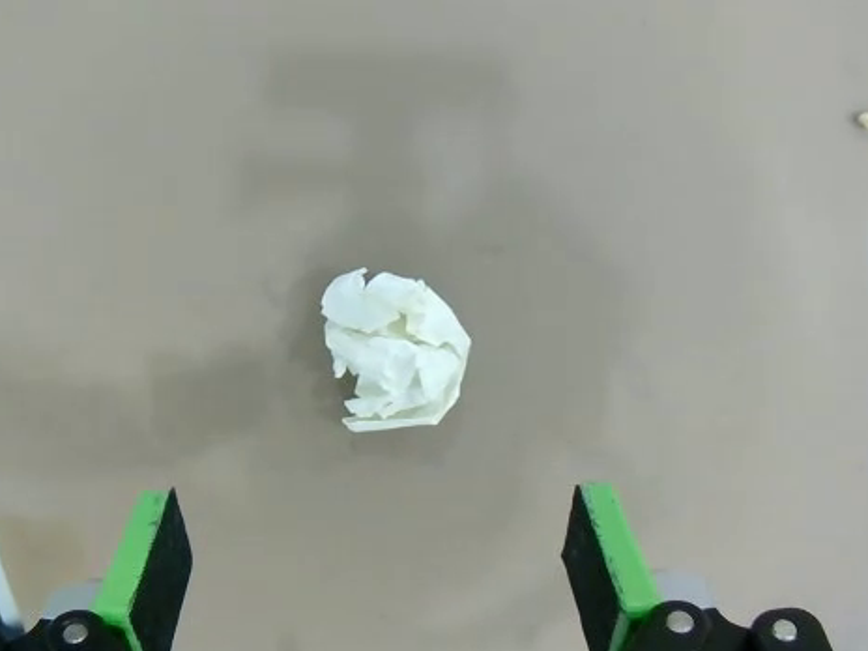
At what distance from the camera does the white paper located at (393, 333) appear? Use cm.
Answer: approximately 20.2 centimetres
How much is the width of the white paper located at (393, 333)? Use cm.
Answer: approximately 4.2 centimetres
